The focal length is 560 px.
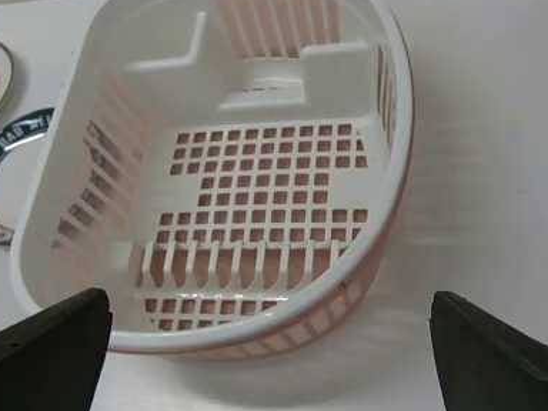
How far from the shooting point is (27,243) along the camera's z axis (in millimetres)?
479

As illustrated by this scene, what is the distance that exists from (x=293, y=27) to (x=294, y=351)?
35.0cm

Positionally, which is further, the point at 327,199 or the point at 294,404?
the point at 327,199

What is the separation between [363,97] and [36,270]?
369mm

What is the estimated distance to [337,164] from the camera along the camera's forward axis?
0.618 metres

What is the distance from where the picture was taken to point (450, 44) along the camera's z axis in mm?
668

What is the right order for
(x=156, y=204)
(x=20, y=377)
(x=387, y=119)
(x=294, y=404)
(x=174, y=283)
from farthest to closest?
(x=156, y=204) > (x=174, y=283) > (x=387, y=119) > (x=294, y=404) > (x=20, y=377)

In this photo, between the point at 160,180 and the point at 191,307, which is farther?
the point at 160,180

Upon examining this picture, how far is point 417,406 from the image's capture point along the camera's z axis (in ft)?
1.610

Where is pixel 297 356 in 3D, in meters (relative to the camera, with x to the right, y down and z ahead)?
(0.023, 0.146, 0.538)

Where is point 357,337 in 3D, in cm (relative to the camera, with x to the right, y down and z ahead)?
(8.0, 12.7, 53.3)

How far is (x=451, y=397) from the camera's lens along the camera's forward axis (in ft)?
0.414

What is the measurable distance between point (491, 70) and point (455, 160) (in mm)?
126

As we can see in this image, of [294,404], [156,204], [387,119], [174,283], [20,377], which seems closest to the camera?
[20,377]

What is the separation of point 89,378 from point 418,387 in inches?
16.66

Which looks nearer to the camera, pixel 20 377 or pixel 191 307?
pixel 20 377

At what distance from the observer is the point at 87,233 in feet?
1.814

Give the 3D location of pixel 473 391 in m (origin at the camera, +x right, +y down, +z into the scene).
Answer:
(0.041, 0.038, 0.112)

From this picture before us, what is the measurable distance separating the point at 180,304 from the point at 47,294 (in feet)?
0.489

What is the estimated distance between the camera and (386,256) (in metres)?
0.564

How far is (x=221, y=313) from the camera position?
572mm

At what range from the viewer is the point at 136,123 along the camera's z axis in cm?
64.9

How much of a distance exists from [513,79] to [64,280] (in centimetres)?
51.7
